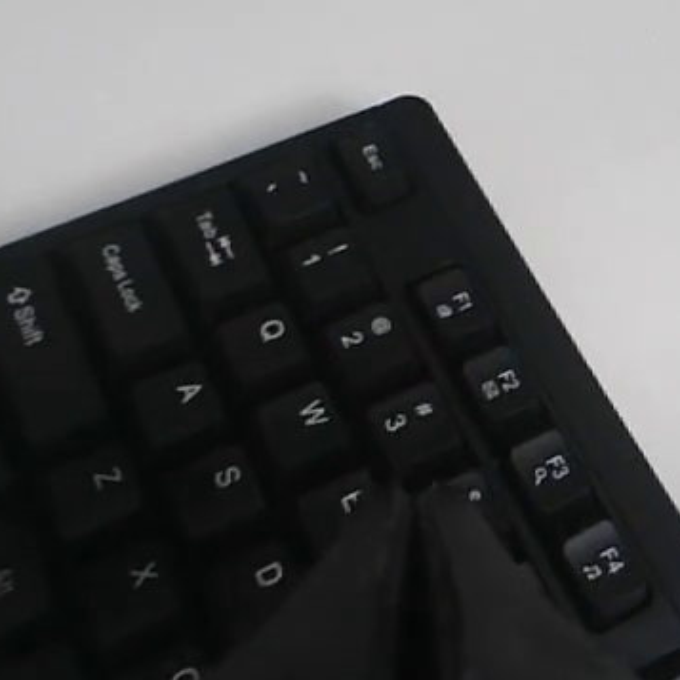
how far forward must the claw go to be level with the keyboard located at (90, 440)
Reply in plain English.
Along the tool axis, the keyboard located at (90, 440) sits beyond the tool tip by 0.055 meters.
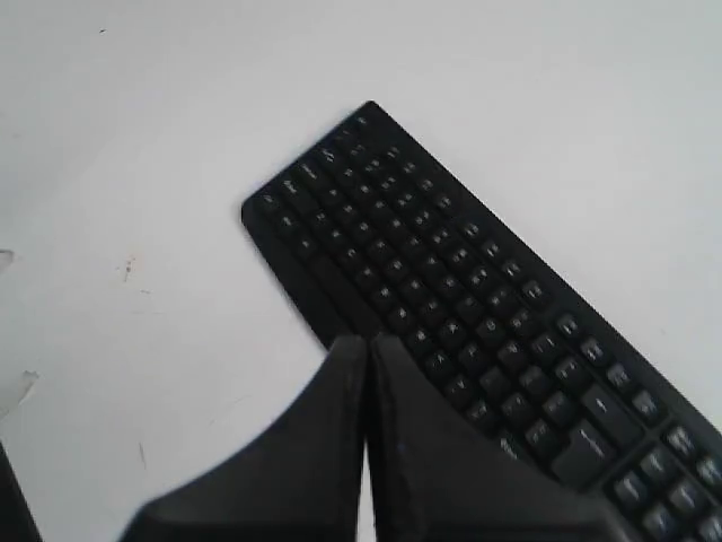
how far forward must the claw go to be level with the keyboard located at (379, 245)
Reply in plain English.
Along the tool axis, the keyboard located at (379, 245) sits beyond the tool tip by 0.263 meters.
